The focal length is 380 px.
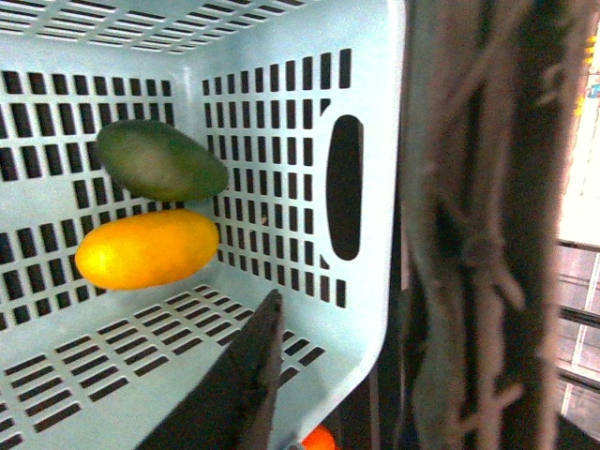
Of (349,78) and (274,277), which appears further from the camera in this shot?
(274,277)

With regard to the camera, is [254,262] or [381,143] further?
[254,262]

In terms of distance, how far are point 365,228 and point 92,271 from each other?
0.194 meters

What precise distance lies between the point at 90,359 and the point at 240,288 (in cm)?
13.5

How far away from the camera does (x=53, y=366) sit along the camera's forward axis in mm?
262

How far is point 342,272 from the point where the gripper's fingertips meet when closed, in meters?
0.189

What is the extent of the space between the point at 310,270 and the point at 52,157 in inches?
8.14

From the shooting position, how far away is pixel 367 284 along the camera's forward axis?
10.99 inches

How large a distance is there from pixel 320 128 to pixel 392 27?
0.078m

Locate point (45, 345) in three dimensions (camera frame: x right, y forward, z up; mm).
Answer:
(-190, 277, -86)

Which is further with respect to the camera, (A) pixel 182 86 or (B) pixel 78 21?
(A) pixel 182 86

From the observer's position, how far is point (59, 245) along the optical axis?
0.903ft

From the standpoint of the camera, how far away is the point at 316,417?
0.240 m

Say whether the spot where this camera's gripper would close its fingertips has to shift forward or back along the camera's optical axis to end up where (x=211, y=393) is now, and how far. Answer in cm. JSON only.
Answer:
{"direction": "back", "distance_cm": 3.7}

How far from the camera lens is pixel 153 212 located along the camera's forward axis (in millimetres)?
300

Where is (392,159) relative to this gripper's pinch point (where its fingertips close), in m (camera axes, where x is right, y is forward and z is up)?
(0.050, 0.142, 0.064)

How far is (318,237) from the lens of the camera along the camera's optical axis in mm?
293

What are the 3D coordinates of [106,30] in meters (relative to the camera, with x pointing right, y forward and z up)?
(-0.122, 0.235, 0.126)

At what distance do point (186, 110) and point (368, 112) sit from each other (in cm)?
17.2

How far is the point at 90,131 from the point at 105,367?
0.172 m

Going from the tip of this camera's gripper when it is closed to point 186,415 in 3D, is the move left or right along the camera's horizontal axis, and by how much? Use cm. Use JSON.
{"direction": "left", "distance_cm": 2.9}

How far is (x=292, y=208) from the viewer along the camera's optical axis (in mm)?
301

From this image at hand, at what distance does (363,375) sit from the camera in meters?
0.279

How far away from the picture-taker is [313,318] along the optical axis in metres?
0.313

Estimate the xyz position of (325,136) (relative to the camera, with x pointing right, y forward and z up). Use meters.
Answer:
(0.018, 0.264, 0.066)
